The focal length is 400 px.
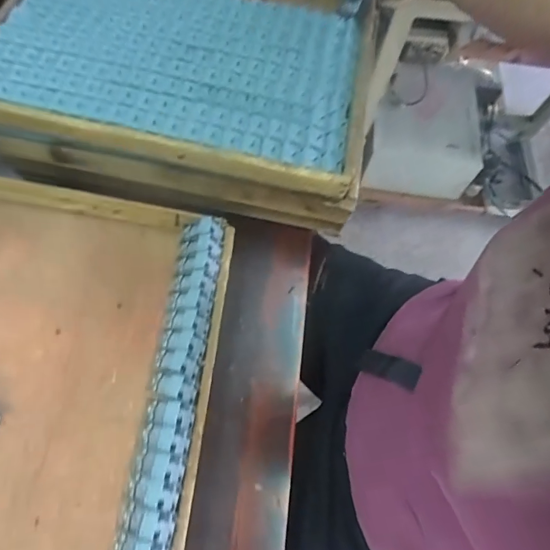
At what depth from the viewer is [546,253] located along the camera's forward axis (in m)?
0.25

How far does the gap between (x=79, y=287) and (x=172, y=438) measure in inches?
8.59

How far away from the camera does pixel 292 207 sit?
0.51m

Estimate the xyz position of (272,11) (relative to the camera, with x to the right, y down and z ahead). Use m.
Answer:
(-0.005, -0.362, 0.553)

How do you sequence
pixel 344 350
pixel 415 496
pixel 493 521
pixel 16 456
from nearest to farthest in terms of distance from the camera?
pixel 493 521 → pixel 415 496 → pixel 16 456 → pixel 344 350

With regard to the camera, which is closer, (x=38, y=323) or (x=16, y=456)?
(x=16, y=456)

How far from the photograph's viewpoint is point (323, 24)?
55.3 cm

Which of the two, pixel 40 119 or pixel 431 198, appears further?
pixel 431 198

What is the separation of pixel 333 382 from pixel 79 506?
0.33 m

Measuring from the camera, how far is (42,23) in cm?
50.7

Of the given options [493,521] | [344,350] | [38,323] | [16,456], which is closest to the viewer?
[493,521]

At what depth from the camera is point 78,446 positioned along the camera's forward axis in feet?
1.30

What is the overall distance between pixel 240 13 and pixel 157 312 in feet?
1.39

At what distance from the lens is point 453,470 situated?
0.767ft

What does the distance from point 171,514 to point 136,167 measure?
0.39 m

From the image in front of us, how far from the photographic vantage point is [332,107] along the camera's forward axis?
19.79 inches

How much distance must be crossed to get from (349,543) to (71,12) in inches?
29.16

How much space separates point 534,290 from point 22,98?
0.53 meters

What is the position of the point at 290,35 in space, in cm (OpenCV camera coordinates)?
(1.8, -32.1, 54.0)

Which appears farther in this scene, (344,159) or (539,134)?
(539,134)

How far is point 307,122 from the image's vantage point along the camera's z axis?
487 millimetres

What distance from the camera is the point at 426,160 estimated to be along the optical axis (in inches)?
46.44

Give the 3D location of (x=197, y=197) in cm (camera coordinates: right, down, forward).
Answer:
(-10.6, -10.4, 53.0)
